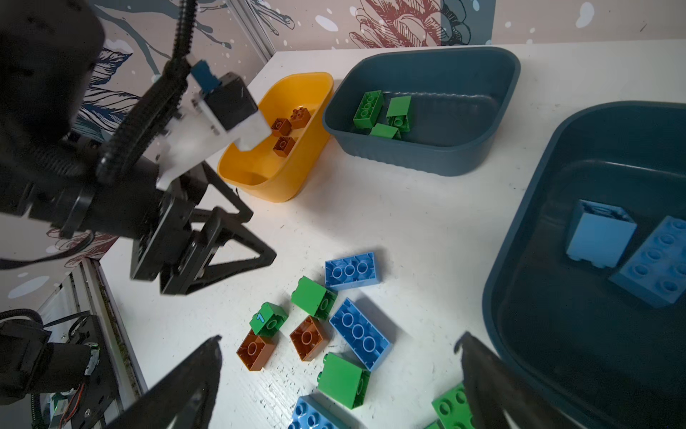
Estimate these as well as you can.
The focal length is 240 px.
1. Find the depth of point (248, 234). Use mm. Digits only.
199
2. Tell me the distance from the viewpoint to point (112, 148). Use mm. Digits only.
143
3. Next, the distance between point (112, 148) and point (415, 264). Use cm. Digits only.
28
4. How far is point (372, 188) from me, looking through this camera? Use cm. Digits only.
36
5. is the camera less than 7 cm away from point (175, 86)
No.
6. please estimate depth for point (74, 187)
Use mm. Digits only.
143
